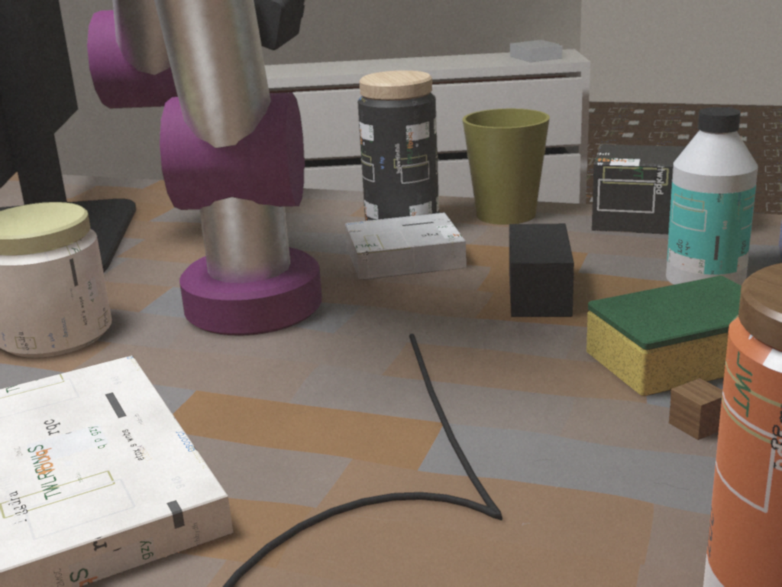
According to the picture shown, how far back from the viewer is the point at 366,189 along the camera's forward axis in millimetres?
883

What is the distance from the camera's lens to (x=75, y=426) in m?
0.555

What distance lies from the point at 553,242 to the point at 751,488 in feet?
1.252

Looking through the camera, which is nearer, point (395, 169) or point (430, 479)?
point (430, 479)

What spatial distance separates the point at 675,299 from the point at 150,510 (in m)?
0.368

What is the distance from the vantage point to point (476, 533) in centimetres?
48.4

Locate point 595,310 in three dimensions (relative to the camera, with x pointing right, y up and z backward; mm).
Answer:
(137, -12, -637)

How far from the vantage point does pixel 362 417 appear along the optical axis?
1.954ft

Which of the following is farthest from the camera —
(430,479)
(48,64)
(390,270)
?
(48,64)

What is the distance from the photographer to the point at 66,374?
0.616 meters

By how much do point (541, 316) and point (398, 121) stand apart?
23.3 centimetres

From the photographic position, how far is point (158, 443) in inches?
20.98

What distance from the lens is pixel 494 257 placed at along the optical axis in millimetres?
837

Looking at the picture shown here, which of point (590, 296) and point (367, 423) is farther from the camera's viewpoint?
point (590, 296)

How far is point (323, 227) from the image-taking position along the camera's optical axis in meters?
0.936

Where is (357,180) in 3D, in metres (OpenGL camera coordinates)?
(-0.068, 0.225, -1.903)

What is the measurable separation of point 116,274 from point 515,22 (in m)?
4.767
